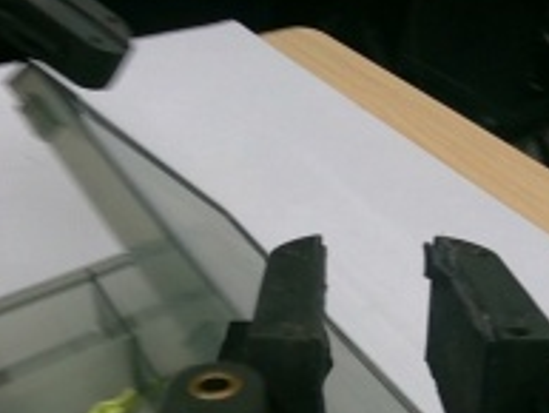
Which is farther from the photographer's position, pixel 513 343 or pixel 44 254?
pixel 44 254

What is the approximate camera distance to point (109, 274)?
305 millimetres

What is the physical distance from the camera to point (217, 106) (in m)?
0.509

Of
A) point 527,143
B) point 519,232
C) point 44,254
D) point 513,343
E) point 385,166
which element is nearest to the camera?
point 513,343

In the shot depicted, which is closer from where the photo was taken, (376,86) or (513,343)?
(513,343)

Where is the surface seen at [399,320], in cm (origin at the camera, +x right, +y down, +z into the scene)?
(6.9, 6.3, 33.2)

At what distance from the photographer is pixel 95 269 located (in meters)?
0.302

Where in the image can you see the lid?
(152, 195)

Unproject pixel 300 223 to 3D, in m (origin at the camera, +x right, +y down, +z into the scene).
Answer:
(0.017, 0.011, 0.397)

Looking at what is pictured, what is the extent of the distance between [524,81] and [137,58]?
4.196ft

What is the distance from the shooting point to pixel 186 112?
499mm

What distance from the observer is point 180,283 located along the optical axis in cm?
16.8

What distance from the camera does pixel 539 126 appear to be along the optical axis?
173.6cm

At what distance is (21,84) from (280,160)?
0.248 m

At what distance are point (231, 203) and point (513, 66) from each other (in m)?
1.379

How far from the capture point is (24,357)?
0.302 m

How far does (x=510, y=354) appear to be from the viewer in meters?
0.071

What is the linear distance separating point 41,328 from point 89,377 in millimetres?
48
